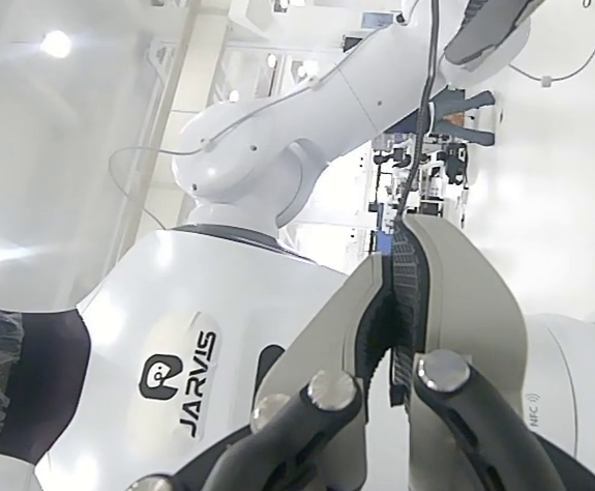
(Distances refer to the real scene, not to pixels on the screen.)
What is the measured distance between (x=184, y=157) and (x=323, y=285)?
0.199 m

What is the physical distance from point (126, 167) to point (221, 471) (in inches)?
211.29

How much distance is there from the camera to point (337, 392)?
82 mm

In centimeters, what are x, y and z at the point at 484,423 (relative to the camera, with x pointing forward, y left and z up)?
(7.1, -2.9, -2.7)

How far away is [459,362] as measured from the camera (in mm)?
81

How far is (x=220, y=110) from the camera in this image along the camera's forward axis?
0.537 meters

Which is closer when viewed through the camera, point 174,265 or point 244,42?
point 174,265

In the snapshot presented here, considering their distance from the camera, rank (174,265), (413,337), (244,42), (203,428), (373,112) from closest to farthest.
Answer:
(413,337), (203,428), (174,265), (373,112), (244,42)

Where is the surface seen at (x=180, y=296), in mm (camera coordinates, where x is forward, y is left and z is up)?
(399, 85, -39)

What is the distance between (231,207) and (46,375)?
221 millimetres

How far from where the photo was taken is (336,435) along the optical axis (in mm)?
79

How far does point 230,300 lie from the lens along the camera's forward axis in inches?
15.47

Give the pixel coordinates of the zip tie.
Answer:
(419, 114)

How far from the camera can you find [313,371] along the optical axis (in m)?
0.092

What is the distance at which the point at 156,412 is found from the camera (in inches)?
14.24

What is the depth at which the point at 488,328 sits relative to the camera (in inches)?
3.58

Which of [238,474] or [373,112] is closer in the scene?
[238,474]

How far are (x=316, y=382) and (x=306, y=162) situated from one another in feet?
1.578
